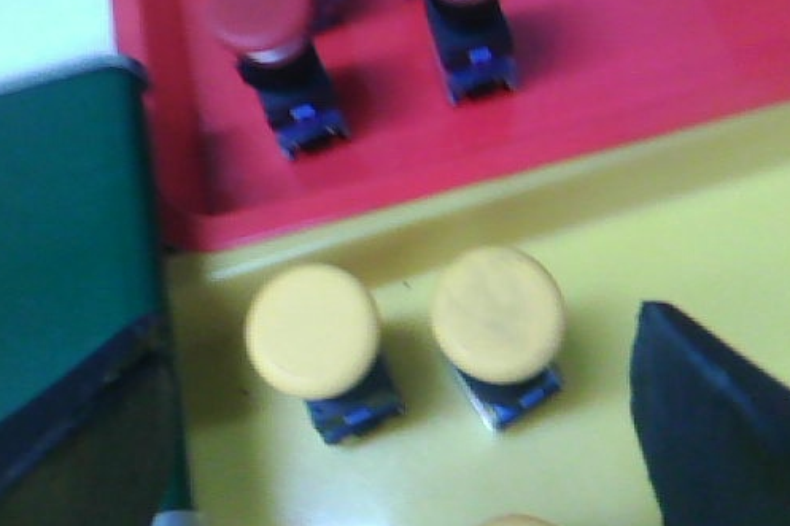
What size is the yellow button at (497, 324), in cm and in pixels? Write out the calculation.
True size ≈ 3.7 cm
Edge pixels: (497, 248), (497, 383)
Size in the image = 383 - 248 = 135 px
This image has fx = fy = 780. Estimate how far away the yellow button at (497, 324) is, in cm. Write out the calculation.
Distance from the camera = focal length · true size / size in the image = 780 · 3.7 / 135 = 21.4 cm
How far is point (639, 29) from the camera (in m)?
0.348
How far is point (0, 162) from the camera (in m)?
0.269
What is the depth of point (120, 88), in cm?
28.0
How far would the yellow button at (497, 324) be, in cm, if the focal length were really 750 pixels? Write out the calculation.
Distance from the camera = focal length · true size / size in the image = 750 · 3.7 / 135 = 20.6 cm
